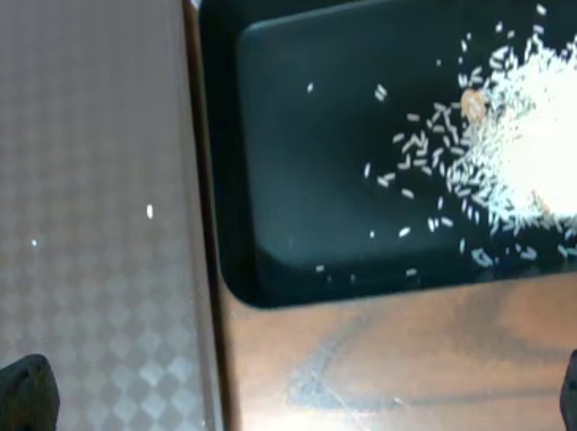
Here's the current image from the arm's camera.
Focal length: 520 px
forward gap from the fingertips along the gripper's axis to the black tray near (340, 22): 257mm.
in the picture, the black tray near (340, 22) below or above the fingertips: Above.
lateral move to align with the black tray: 23mm to the right.
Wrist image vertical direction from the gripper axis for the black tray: Up.
